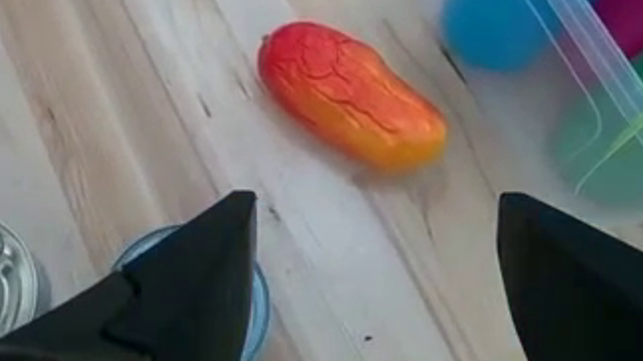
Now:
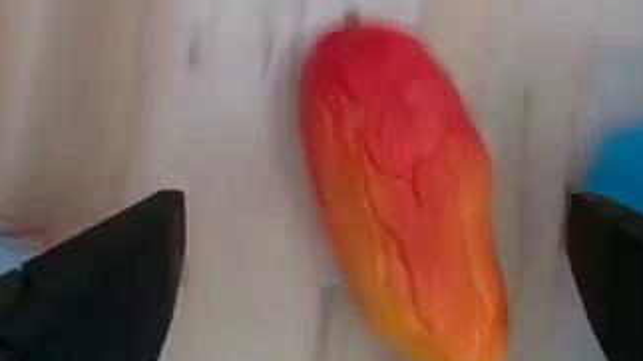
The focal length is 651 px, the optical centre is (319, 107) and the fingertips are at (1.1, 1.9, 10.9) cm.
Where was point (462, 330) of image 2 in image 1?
[411, 122]
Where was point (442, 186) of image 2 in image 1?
[352, 66]
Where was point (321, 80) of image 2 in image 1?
[269, 68]
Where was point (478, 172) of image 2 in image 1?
[365, 51]
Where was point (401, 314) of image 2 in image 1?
[379, 136]
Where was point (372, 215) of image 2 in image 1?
[329, 100]
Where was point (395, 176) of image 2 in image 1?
[326, 76]
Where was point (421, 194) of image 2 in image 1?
[345, 76]
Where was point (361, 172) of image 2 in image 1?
[310, 86]
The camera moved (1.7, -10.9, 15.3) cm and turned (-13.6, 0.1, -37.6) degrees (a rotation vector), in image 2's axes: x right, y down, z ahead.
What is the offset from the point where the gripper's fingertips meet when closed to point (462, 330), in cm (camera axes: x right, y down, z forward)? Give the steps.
In image 1: (411, 122)
Lens distortion: small
With the camera's turn undone = (411, 122) rotated by (13.6, -0.1, 37.6) degrees = (432, 31)
Shift in y = 31 - 330 = -299 px
Pixels from centre = 31 - 107 = -76 px
Depth = (focal length * move down - pixels from centre * move ahead) / shift = (651 * (-10.9) - (-76) * 15.3) / (-299) = (-7095.9 - (-1162.8)) / (-299) = -5933.1 / (-299) = 19.8 cm
Right of the camera = (x - centre x) * depth / focal length = (462 - 319) * 19.8 / 651 = 4.3 cm
Down from the camera = (y - centre y) * depth / focal length = (330 - 107) * 19.8 / 651 = 6.8 cm
From the fingertips = (right, down, depth) - fingertips = (4.3, 6.8, 19.8) - (1.1, 1.9, 10.9) = (3.2, 4.9, 8.9) cm
Would the fingertips close on that exact spot? no
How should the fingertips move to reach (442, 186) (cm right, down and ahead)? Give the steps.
In image 1: (352, 66)
Lens distortion: small
With the camera's turn undone = (352, 66) rotated by (13.6, -0.1, 37.6) degrees = (421, -53)
Shift in y = -53 - 186 = -239 px
Pixels from centre = -53 - 107 = -160 px
Depth = (focal length * move down - pixels from centre * move ahead) / shift = (651 * (-10.9) - (-160) * 15.3) / (-239) = (-7095.9 - (-2448)) / (-239) = -4647.9 / (-239) = 19.4 cm
Right of the camera = (x - centre x) * depth / focal length = (442 - 319) * 19.4 / 651 = 3.7 cm
Down from the camera = (y - centre y) * depth / focal length = (186 - 107) * 19.4 / 651 = 2.4 cm
From the fingertips = (right, down, depth) - fingertips = (3.7, 2.4, 19.4) - (1.1, 1.9, 10.9) = (2.6, 0.5, 8.5) cm
Would the fingertips close on that exact spot? no
